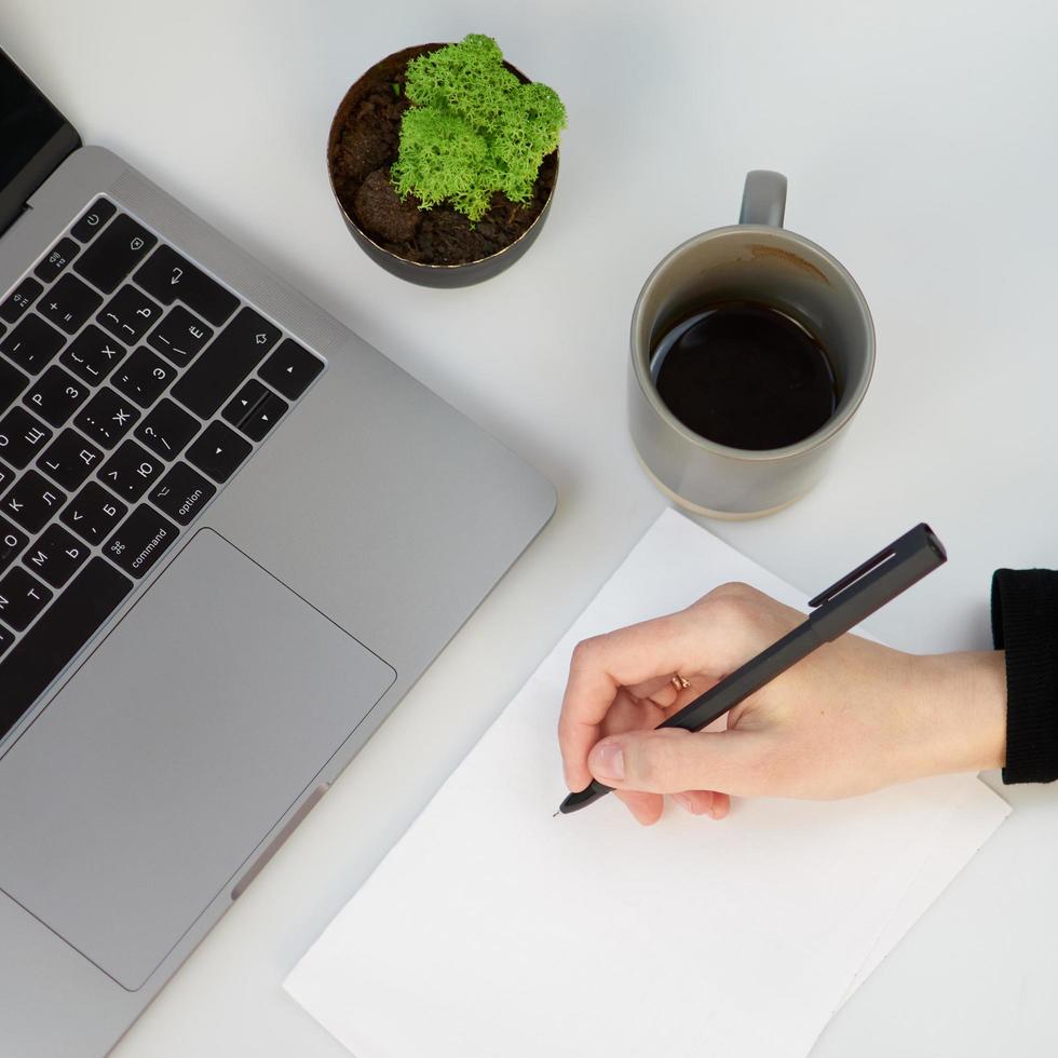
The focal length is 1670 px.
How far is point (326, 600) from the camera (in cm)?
61.4
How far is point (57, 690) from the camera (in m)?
0.601
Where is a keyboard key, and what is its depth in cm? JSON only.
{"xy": [226, 363], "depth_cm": 62.5}
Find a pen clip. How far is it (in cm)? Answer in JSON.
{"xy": [883, 557], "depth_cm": 47.5}
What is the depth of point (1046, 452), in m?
0.633
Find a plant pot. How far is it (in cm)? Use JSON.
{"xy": [390, 251], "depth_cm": 61.7}
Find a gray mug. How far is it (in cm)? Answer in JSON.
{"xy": [764, 283], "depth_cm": 58.9}
